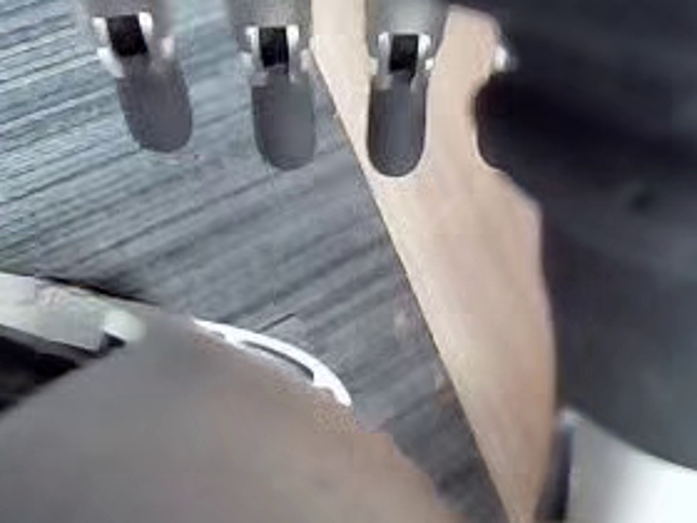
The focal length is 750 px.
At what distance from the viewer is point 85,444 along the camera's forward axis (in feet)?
0.279

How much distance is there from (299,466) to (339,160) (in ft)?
2.016

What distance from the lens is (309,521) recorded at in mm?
87

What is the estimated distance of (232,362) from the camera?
10.9cm

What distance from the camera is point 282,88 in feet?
0.669

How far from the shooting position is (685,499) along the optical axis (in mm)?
61

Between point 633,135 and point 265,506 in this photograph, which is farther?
point 265,506

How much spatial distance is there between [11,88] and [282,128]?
458mm

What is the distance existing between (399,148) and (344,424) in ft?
0.322

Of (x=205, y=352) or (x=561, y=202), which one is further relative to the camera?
(x=205, y=352)

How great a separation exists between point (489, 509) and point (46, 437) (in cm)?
72.0

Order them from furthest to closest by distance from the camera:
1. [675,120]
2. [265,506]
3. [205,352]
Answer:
[205,352], [265,506], [675,120]

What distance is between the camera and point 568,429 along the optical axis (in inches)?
2.96

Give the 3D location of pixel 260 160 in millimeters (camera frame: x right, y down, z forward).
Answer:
(-76, -88, 669)

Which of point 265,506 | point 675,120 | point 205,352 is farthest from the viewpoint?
point 205,352

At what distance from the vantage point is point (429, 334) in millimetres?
727

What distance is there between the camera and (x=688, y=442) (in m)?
0.060

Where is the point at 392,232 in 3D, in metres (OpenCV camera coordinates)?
(0.042, -0.027, 0.708)

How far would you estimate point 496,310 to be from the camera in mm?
694

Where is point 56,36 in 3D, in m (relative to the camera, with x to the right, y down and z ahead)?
(-0.228, -0.176, 0.611)

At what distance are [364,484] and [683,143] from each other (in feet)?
0.208

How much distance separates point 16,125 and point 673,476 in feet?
2.030
